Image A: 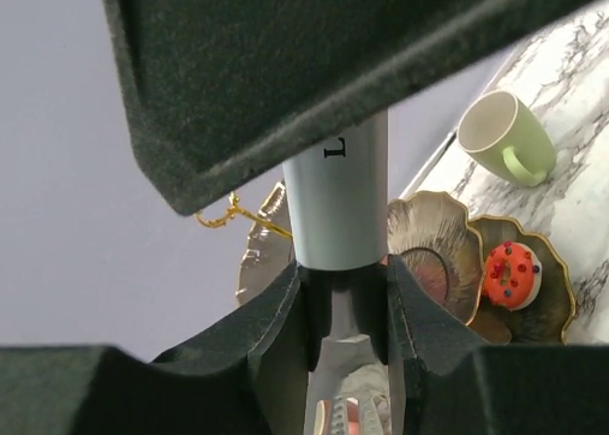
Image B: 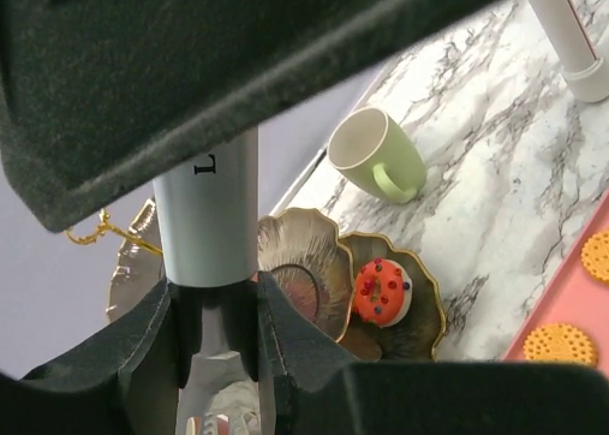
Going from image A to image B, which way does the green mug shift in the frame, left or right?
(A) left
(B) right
(A)
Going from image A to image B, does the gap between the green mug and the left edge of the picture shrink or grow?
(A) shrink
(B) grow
(A)
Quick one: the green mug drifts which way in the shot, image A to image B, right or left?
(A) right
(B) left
(B)
